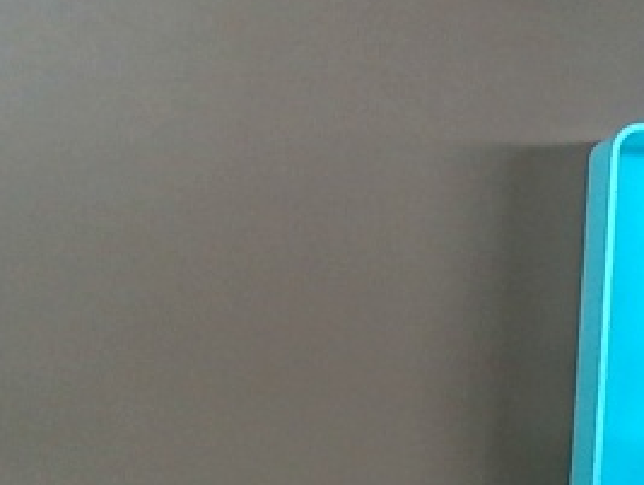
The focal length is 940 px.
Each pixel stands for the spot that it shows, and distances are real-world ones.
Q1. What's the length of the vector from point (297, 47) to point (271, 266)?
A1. 136 millimetres.

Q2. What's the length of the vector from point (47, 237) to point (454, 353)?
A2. 262 millimetres.

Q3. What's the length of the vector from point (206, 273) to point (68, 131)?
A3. 121 millimetres.

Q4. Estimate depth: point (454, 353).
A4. 583 millimetres.

